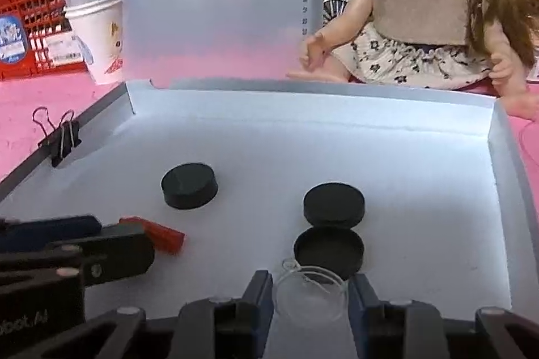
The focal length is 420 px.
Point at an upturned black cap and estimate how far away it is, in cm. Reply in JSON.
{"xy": [329, 252], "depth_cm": 20.0}
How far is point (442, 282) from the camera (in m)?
0.185
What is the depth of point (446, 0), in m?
0.318
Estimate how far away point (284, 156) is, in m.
0.272
